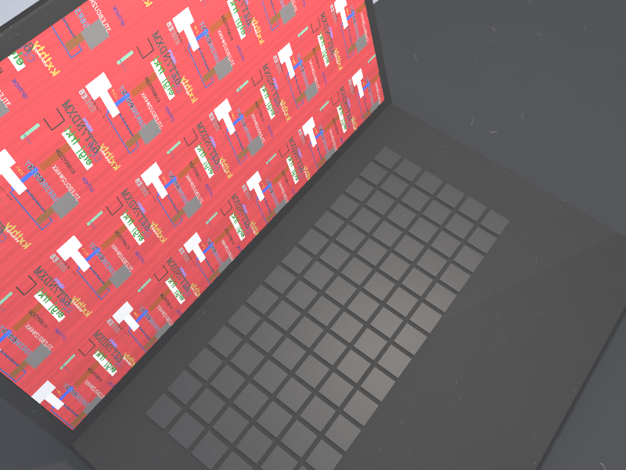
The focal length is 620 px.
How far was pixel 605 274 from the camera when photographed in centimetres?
43.9

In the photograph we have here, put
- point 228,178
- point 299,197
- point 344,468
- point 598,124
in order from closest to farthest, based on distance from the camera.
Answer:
point 344,468 → point 228,178 → point 299,197 → point 598,124

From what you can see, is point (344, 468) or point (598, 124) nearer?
point (344, 468)

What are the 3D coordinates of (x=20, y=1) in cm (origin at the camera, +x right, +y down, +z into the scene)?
(-69.1, -55.2, 147.2)

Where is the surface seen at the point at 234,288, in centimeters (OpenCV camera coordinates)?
(-5.4, 3.7, 42.7)

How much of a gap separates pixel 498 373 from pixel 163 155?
0.818 feet

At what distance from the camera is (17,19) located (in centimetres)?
26.9

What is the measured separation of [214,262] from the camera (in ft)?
1.357

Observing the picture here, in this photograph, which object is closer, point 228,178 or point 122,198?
point 122,198

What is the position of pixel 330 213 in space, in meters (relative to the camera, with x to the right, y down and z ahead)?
(0.013, -0.016, 0.458)

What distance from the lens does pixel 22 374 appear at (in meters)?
0.329

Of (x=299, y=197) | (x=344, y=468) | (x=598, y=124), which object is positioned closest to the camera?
(x=344, y=468)

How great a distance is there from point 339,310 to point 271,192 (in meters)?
0.095

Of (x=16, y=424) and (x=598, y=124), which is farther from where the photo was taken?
(x=598, y=124)

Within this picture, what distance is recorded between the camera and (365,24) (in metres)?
0.451

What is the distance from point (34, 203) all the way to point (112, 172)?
44 mm

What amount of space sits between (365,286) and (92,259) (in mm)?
182

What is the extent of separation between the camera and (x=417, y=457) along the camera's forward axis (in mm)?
374

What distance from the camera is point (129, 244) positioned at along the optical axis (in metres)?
0.354

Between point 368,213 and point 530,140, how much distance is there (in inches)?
6.33

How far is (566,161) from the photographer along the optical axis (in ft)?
1.648

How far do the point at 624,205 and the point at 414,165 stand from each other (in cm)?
16.6

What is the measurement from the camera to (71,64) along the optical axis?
0.955ft
